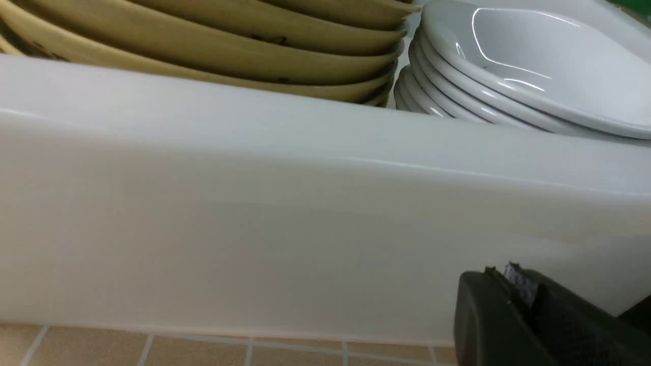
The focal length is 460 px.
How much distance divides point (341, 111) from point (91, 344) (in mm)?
174

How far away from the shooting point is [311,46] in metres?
0.260

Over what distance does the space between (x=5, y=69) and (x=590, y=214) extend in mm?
214

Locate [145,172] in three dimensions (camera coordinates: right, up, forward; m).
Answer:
(-0.061, 0.006, 0.153)

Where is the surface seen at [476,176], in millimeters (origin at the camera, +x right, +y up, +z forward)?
(52, 4, 161)

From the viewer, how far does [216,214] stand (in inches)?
6.74

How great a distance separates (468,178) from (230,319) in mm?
144

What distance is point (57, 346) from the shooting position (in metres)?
0.228

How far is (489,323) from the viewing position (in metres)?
0.093

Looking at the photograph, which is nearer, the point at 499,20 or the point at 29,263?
the point at 29,263

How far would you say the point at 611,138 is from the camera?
0.224 m

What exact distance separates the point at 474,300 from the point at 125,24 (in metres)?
0.223

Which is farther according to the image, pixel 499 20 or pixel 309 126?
pixel 499 20

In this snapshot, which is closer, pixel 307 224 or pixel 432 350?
pixel 307 224

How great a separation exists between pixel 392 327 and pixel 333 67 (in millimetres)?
150

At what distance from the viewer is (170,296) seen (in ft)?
0.703

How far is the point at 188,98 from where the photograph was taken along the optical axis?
160mm

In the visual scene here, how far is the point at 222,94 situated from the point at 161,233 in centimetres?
5.9

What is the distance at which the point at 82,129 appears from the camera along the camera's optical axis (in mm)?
142

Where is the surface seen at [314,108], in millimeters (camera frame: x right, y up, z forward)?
(-5, 30, 171)

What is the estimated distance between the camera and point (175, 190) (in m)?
0.160
